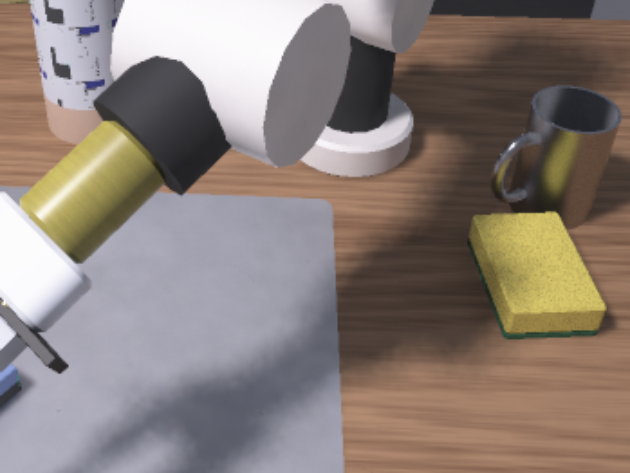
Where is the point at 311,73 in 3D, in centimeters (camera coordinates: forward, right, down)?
(45.7, -0.2, -8.3)

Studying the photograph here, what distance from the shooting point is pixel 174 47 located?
17.36 inches

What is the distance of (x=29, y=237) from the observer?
0.43m

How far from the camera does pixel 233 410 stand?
2.055 ft

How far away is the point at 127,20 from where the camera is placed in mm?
451

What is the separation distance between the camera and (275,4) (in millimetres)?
436

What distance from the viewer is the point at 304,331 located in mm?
685

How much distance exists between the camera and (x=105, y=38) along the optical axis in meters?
0.78

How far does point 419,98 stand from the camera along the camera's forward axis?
0.93 metres

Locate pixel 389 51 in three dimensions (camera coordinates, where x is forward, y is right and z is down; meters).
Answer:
(0.776, 0.063, -0.159)

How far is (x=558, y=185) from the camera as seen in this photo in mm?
761
